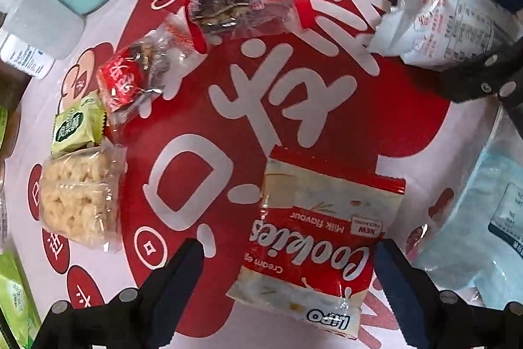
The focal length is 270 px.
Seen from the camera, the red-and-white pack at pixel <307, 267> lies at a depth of 11.3 cm.
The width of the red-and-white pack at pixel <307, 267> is 5.6 cm.
